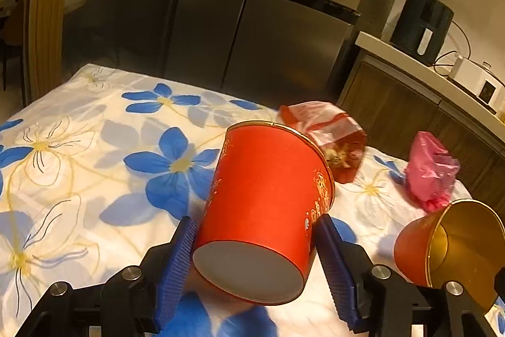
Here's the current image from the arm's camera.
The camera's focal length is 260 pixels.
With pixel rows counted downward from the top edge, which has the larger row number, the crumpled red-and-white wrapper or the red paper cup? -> the red paper cup
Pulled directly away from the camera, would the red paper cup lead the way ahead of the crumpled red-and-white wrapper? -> no
